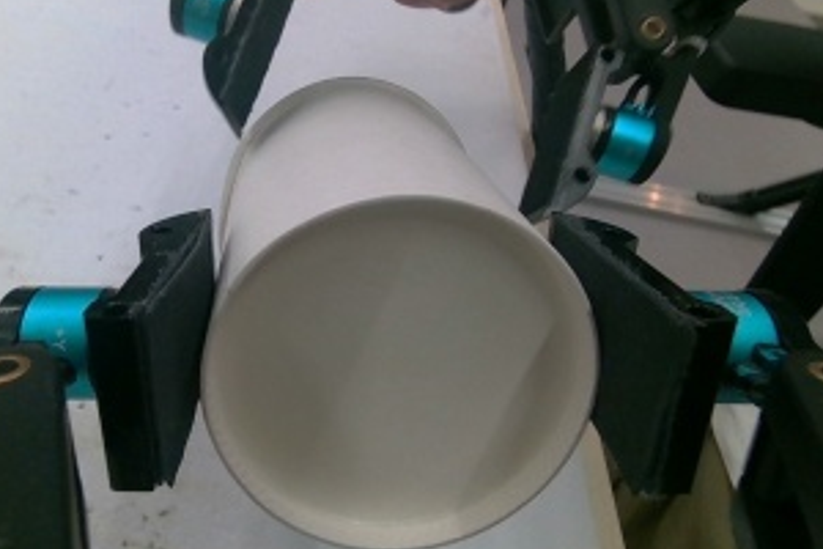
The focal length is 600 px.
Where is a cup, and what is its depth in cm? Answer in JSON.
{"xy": [401, 366], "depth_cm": 8.5}
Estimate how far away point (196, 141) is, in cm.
31.3
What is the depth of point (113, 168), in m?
0.293
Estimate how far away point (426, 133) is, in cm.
11.0
